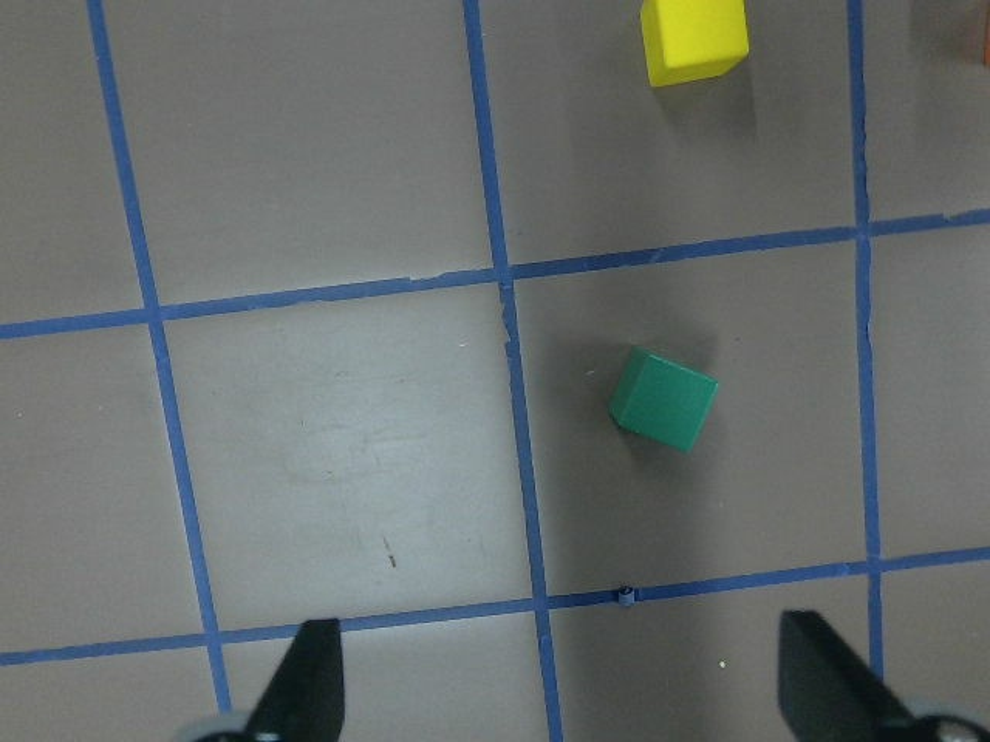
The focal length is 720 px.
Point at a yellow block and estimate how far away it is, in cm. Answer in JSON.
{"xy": [696, 39], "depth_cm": 40.7}
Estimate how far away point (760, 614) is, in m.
0.525
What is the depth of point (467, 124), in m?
0.463
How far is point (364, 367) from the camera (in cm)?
49.2
